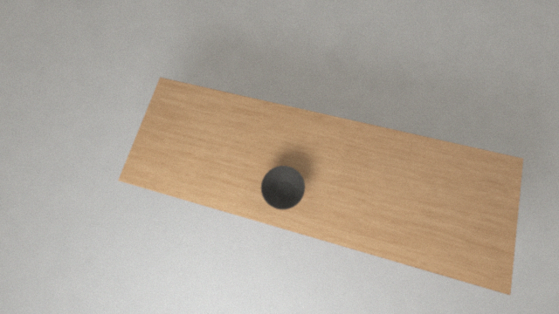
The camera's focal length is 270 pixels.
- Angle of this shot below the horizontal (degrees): 76
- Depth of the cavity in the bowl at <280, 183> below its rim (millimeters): 96
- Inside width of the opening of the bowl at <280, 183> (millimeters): 175
